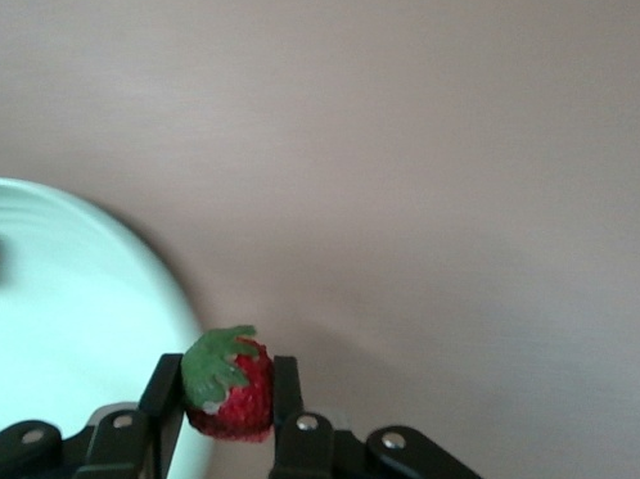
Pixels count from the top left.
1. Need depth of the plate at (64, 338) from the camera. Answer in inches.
Around 10in.
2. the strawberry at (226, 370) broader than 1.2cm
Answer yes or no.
Yes.
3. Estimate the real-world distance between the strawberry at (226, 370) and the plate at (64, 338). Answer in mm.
Around 137mm.
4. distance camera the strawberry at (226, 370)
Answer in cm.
Around 14cm.
